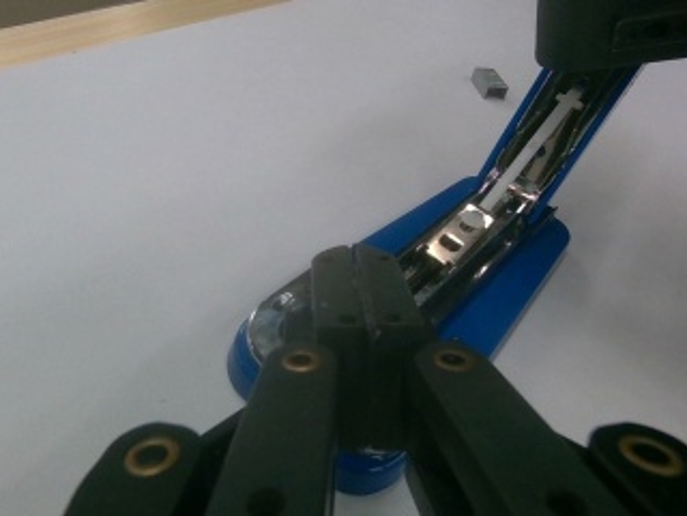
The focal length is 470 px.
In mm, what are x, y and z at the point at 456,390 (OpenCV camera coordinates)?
(15, 18, 65)

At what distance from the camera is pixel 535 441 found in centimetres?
5.6

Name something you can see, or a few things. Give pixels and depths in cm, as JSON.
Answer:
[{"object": "table", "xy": [67, 216], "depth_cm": 15.7}]

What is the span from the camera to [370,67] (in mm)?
281

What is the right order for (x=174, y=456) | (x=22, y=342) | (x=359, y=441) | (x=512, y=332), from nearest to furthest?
(x=174, y=456) < (x=359, y=441) < (x=22, y=342) < (x=512, y=332)

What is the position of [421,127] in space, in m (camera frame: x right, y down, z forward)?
(0.039, -0.066, 0.241)

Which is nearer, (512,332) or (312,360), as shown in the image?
(312,360)

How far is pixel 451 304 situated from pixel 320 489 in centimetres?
8.4

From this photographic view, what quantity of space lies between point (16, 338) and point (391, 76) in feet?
0.77

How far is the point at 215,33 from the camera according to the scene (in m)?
0.28

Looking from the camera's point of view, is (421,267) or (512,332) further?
(512,332)

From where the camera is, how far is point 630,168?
0.25 m

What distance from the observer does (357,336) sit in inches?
3.12

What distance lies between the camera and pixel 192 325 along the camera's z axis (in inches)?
5.38

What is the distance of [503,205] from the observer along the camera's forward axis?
0.15m

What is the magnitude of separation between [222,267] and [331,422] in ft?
0.34

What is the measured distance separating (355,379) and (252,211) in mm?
110

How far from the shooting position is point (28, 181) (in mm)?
166
